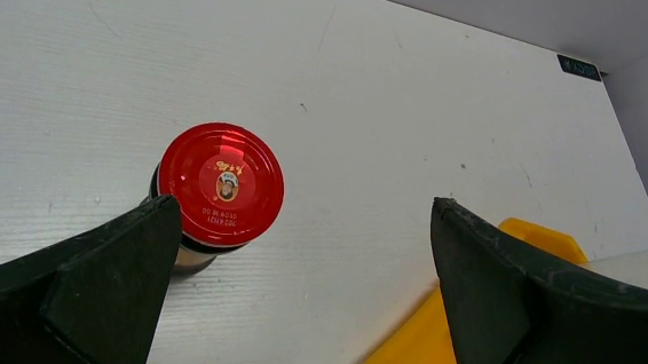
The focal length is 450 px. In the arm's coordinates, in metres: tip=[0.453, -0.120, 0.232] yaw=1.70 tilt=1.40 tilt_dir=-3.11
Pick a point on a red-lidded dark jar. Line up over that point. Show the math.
Red-lidded dark jar: at (222, 173)
Going straight down, the gripper lands at: (166, 302)
Gap right in the image ~ -0.006 m, ignoring height (the point only appears right of the landing spot because of the viewpoint)
Gap up in the image ~ 0.044 m
Image right, in the arm's axes = (cos(yaw), sin(yaw)) = (cos(1.70), sin(1.70)) = (-0.129, 0.992)
Image up, in the arm's axes = (-sin(yaw), cos(yaw)) = (-0.992, -0.129)
Move = gap right * image right + gap up * image up = -0.006 * (-0.129, 0.992) + 0.044 * (-0.992, -0.129) = (-0.043, -0.012) m
Goal = tip + move = (0.453, -0.120) + (-0.043, -0.012) = (0.410, -0.132) m
Length of the move = sqrt((-0.043)**2 + (-0.012)**2) = 0.045 m
Lined up already (within 0.02 m)? 0.045 >= 0.02, so no
